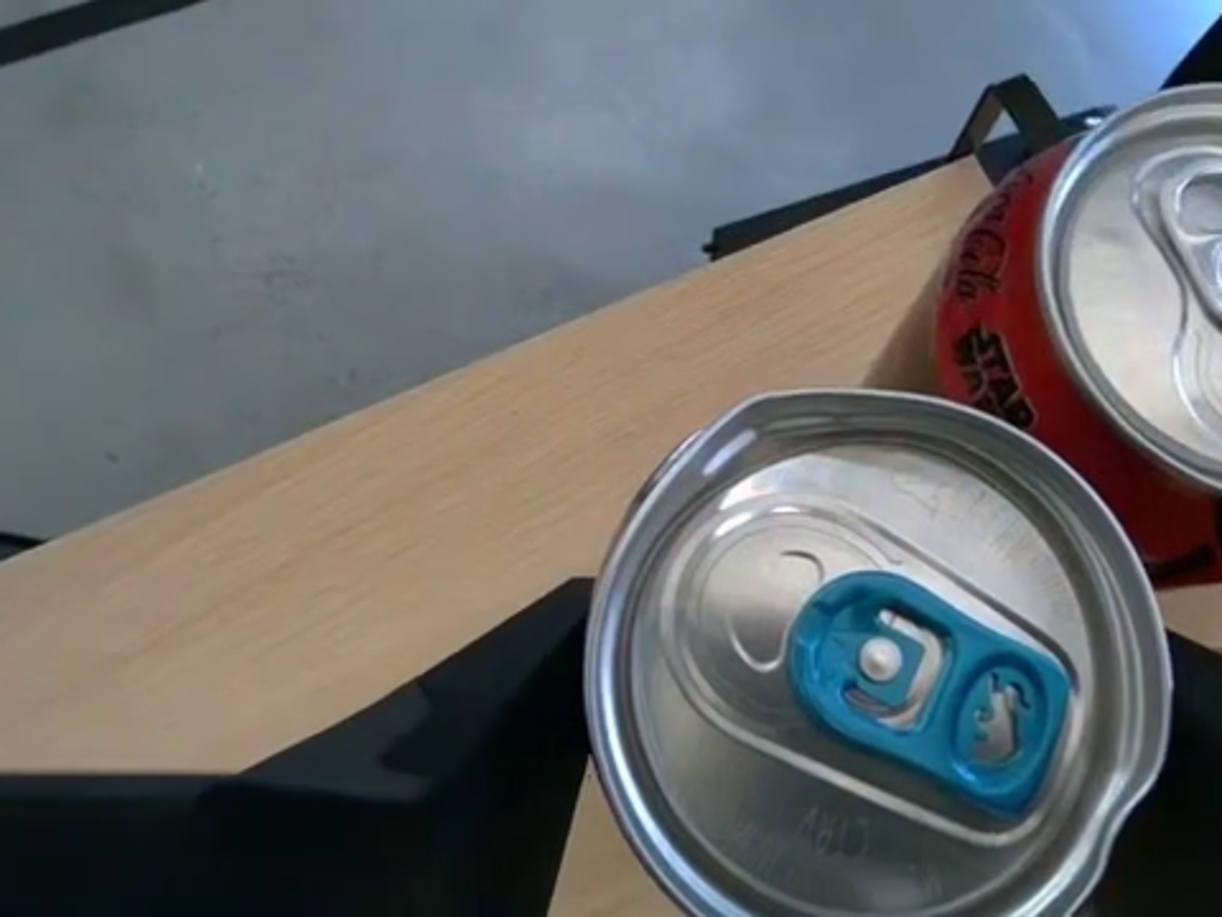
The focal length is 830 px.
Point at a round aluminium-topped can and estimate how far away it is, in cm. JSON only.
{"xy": [877, 658], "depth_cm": 7.5}
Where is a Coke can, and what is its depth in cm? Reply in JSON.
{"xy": [1200, 304], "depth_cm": 9.8}
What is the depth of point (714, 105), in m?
1.363
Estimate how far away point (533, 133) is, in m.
1.328
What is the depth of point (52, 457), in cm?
115.3
